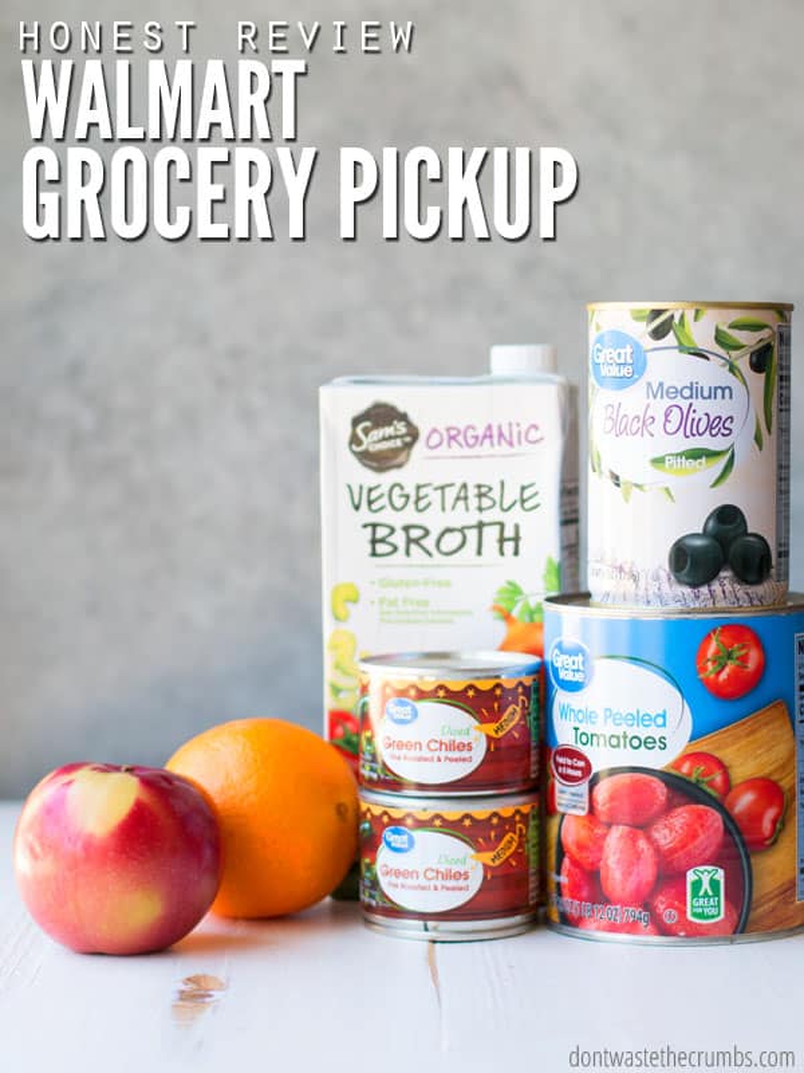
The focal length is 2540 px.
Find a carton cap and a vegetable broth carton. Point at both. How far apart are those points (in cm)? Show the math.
Carton cap: at (523, 360), depth: about 104.5 cm
Vegetable broth carton: at (441, 515), depth: about 103.0 cm
Gap in the image plane: about 7.2 cm
Depth gap = 104.5 - 103.0 = 1.5 cm
Total distance = sqrt(gap in the image plane^2 + depth gap^2) = sqrt(7.2^2 + 1.5^2) = 7.4 cm
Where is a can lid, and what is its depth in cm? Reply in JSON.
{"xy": [692, 306], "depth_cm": 92.7}
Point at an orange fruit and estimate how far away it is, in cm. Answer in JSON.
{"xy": [275, 813], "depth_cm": 97.6}
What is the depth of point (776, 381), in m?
0.945
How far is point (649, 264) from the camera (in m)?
1.219
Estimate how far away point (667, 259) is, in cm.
121.7
